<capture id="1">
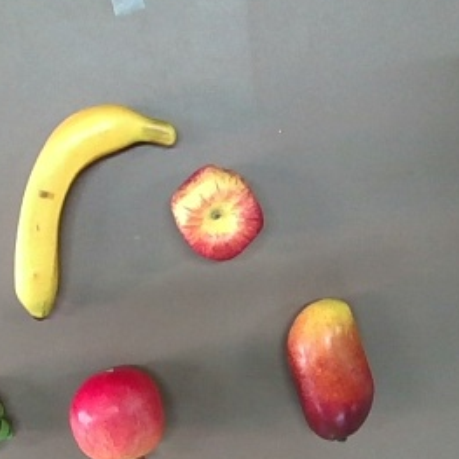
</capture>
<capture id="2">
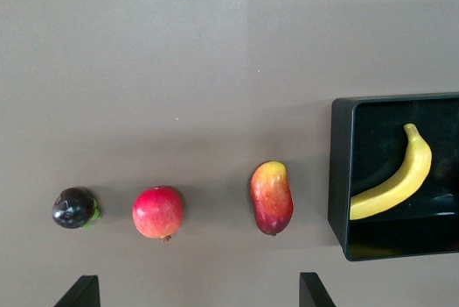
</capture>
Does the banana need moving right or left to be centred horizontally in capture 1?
right

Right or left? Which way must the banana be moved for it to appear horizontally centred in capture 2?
left

